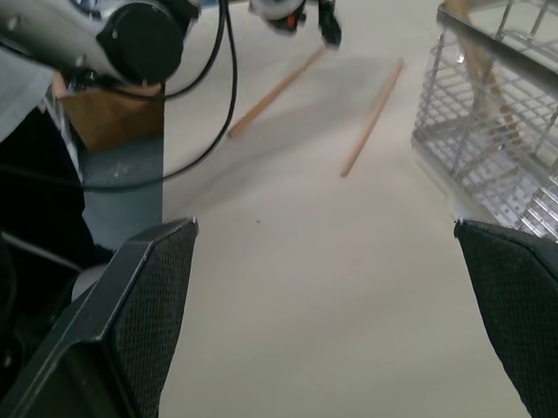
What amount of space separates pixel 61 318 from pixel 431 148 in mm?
355

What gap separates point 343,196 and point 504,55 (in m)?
0.165

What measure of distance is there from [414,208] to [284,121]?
0.179 metres

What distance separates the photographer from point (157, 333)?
2.79 inches

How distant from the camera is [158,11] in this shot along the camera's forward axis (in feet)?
0.900

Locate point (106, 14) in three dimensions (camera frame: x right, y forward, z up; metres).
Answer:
(-0.125, 0.266, 0.142)

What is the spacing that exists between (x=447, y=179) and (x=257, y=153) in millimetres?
184

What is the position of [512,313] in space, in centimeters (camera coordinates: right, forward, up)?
(4.8, 7.8, -2.2)

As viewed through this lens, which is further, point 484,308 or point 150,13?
point 150,13

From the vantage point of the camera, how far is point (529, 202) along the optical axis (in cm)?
25.7

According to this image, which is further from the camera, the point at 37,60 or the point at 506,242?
the point at 37,60

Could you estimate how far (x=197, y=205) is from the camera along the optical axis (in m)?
0.347

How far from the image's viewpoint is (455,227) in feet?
0.334

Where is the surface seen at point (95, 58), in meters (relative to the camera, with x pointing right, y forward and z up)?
(-0.137, 0.274, 0.113)

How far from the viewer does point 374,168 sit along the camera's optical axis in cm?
36.4

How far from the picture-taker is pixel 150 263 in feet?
0.233

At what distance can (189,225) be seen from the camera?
3.91 inches

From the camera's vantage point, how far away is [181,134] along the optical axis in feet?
1.396

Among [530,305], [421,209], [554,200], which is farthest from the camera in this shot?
[421,209]

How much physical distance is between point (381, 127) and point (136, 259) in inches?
14.81

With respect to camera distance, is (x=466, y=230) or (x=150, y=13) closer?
(x=466, y=230)

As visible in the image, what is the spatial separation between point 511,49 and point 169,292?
0.744 ft

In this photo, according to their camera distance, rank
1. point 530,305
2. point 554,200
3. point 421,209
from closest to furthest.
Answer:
point 530,305 < point 554,200 < point 421,209
